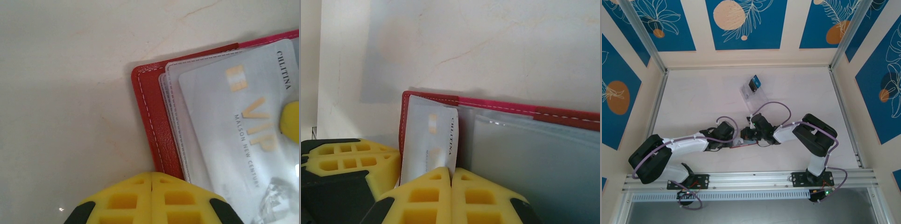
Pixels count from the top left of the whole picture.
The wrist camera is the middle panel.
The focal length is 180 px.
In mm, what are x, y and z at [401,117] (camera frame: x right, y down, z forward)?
(-39, 5, 151)

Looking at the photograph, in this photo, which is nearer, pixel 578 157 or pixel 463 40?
pixel 578 157

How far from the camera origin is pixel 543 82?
0.07 metres

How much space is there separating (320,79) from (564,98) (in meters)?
0.52

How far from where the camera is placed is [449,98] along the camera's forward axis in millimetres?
110

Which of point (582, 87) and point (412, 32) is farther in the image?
point (412, 32)

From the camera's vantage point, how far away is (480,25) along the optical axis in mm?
94

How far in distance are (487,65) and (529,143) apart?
4.2cm

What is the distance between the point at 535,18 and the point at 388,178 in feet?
0.42

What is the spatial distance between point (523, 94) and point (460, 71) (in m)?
0.04

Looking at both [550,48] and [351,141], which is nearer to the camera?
[550,48]

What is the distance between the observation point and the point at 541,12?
0.07 meters

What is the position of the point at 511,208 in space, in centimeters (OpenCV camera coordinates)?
(2.0, 3.1, 5.8)

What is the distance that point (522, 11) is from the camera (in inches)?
3.07

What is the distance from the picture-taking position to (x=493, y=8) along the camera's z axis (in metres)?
0.09

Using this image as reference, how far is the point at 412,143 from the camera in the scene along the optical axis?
133mm

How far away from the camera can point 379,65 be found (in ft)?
0.61

